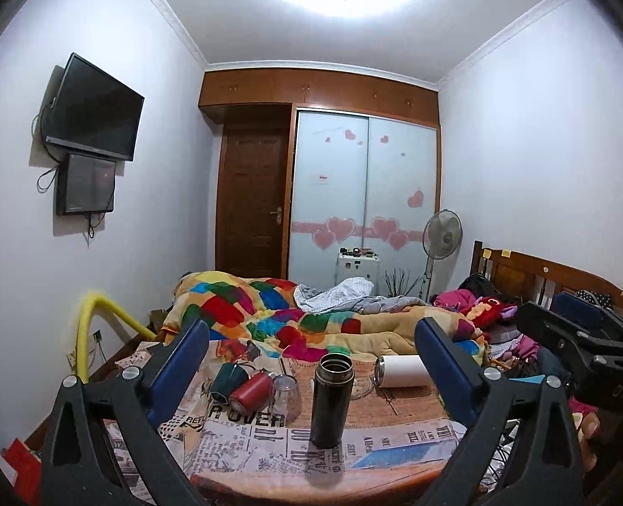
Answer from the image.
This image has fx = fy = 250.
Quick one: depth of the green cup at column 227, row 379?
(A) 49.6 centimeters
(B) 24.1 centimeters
(A) 49.6 centimeters
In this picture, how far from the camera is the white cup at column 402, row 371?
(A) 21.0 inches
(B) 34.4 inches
(A) 21.0 inches
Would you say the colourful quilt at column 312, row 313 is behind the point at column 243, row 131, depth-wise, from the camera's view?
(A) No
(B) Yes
(A) No
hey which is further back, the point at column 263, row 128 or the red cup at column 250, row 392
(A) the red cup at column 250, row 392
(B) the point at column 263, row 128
(B) the point at column 263, row 128
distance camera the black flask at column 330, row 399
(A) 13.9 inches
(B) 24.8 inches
(A) 13.9 inches
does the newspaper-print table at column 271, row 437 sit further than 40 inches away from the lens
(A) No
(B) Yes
(A) No
